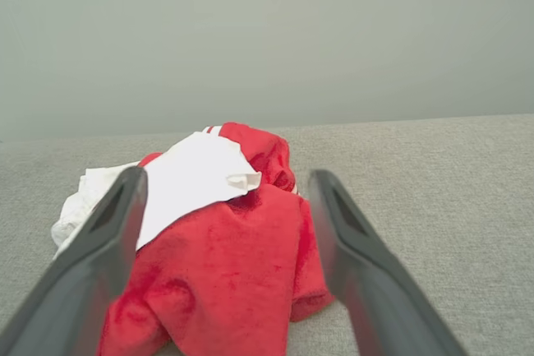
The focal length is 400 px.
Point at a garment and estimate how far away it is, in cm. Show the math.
Pixel: (227, 276)
Endpoints: (148, 245), (287, 336)
Span in pixels = √((287 − 148)² + (336 − 245)²) = 166 px
Actual span ≈ 8.7 cm
Depth = focal length × actual span / span in pixels = 400 × 8.7 / 166 = 21.0 cm
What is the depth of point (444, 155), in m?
0.37
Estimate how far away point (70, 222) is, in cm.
31.7
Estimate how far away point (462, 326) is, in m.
0.22
